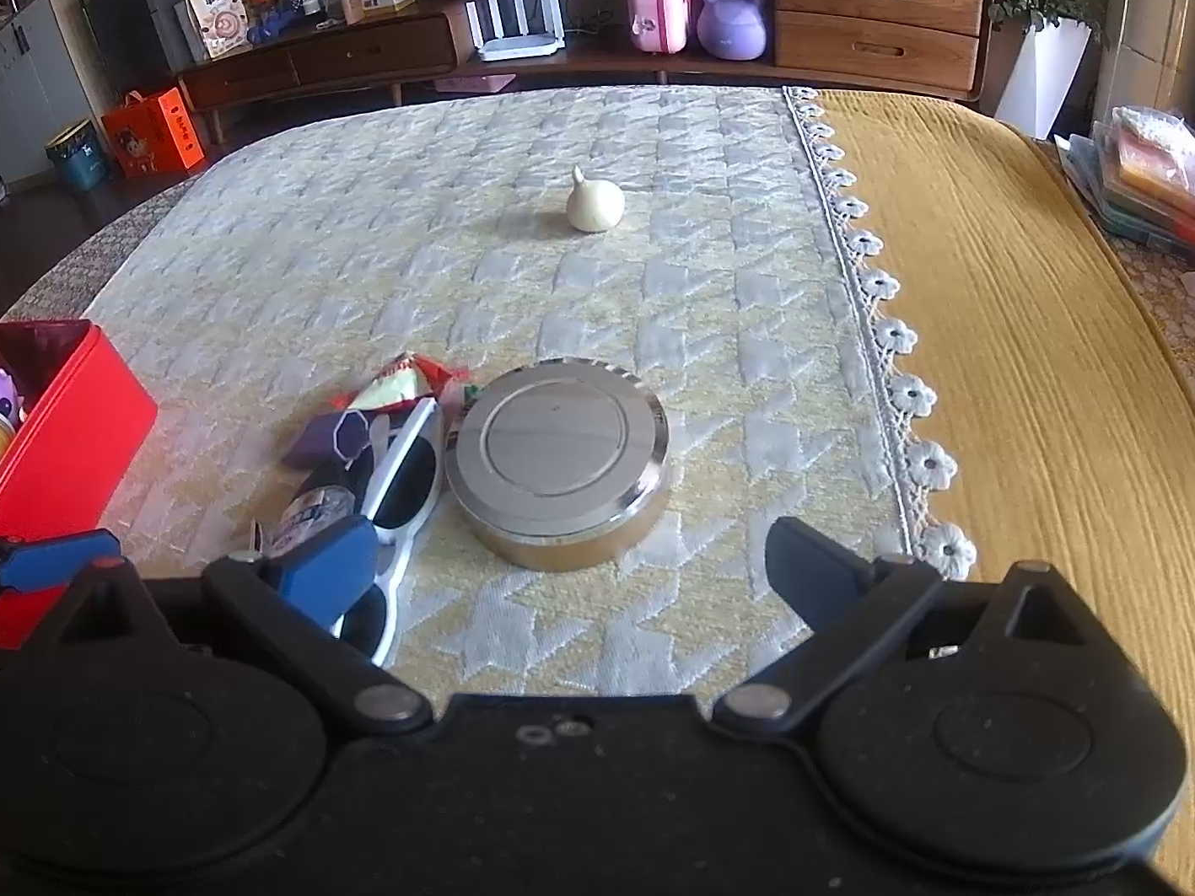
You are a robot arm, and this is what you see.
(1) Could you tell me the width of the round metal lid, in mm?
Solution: Around 73 mm
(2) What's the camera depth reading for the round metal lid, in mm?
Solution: Around 201 mm
